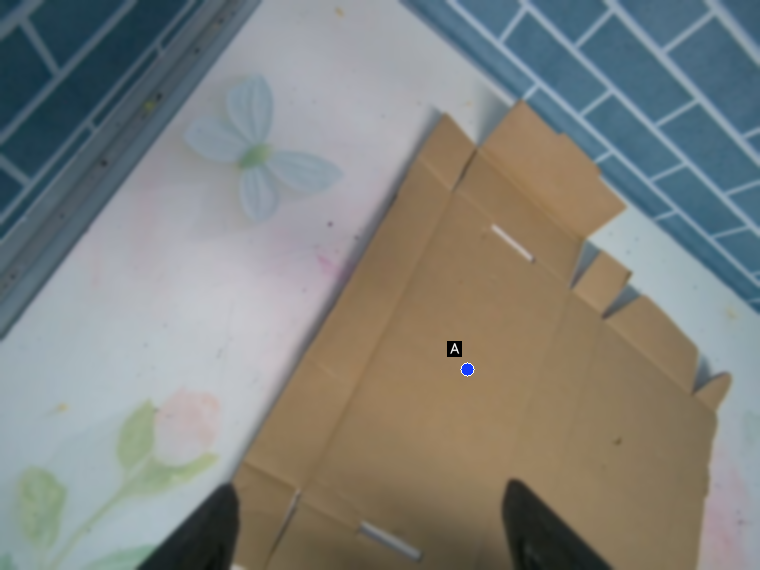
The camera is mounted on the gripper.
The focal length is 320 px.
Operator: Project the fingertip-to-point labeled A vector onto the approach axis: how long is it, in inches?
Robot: 6.6 inches
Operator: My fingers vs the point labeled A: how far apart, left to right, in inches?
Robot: right 3.6 inches
